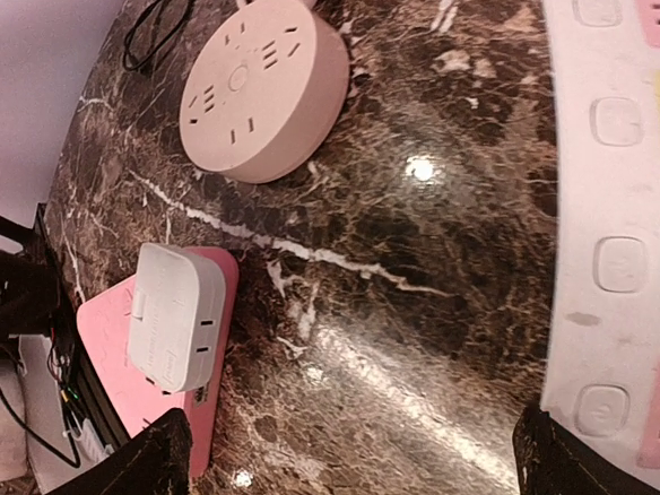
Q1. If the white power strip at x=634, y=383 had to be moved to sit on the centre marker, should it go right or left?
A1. left

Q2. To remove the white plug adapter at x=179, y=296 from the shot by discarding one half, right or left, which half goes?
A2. left

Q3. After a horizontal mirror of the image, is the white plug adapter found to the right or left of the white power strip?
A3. right

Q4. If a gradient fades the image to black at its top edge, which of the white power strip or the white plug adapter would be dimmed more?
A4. the white plug adapter

